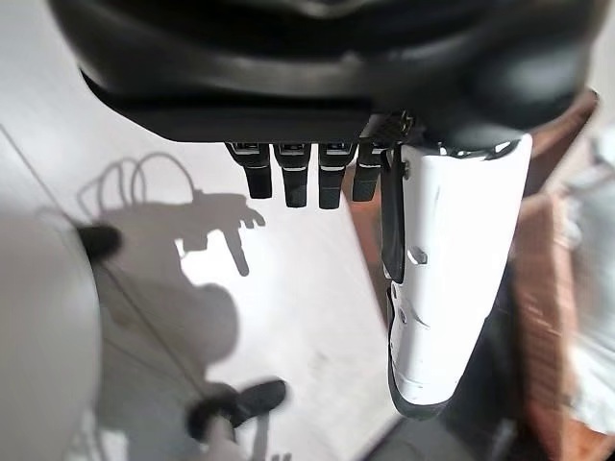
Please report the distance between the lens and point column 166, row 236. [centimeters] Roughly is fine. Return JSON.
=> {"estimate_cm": 55}
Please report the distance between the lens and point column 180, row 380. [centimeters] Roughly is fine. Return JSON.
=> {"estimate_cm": 55}
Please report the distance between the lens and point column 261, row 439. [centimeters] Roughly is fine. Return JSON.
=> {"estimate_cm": 59}
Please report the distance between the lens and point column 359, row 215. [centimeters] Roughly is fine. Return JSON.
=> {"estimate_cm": 66}
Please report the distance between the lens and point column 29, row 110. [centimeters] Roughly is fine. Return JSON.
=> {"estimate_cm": 49}
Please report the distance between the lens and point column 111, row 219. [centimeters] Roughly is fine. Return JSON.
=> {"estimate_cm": 52}
